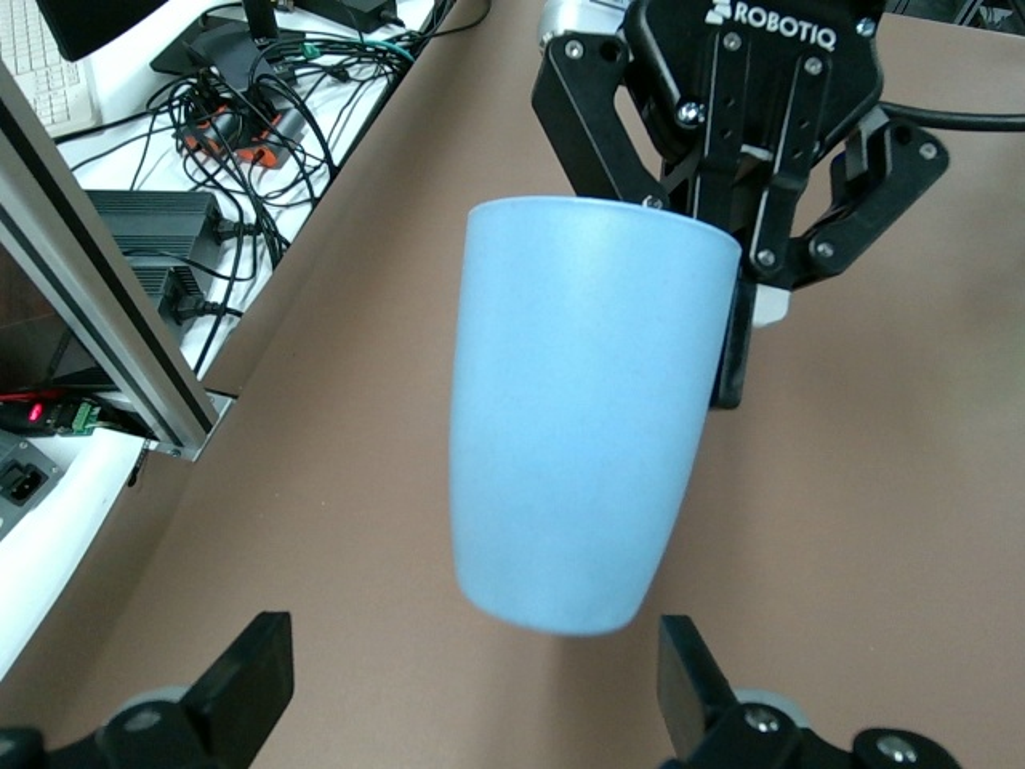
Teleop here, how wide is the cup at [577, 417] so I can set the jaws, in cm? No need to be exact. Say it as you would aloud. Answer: seven centimetres
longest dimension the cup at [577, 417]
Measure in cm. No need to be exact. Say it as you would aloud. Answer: twelve centimetres
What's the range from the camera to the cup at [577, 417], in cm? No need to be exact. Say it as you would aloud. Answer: sixteen centimetres
